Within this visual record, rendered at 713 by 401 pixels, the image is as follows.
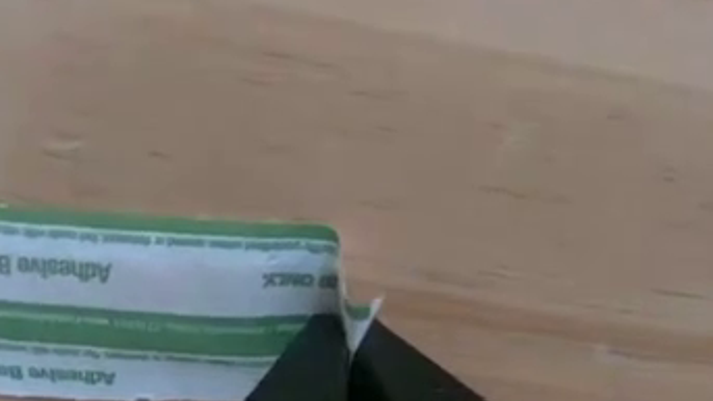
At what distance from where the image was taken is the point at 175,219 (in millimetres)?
102

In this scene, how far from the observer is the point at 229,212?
0.337ft

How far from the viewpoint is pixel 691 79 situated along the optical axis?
0.342 feet

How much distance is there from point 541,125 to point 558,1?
18 mm

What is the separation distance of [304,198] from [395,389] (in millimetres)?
36

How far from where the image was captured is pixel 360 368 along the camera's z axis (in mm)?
85

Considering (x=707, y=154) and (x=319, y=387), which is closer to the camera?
(x=319, y=387)

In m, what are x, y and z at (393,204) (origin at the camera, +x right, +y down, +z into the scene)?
(0.005, 0.001, 0.105)

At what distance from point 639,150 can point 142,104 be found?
7.5 centimetres

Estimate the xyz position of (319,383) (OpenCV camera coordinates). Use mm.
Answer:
(-5, 21, 78)

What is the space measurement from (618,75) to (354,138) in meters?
0.039

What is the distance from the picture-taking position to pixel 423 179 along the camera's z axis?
104 mm

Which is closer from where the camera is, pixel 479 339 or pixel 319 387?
pixel 319 387

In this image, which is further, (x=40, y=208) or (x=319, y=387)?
(x=40, y=208)

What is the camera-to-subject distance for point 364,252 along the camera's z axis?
10.7 centimetres

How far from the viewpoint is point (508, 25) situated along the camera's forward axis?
99 millimetres

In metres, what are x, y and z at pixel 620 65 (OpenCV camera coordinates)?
(0.038, -0.019, 0.102)

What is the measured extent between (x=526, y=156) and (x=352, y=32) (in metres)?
0.033

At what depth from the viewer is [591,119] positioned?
0.104 meters

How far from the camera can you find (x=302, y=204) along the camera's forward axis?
0.104 metres

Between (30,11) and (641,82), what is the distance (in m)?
0.088
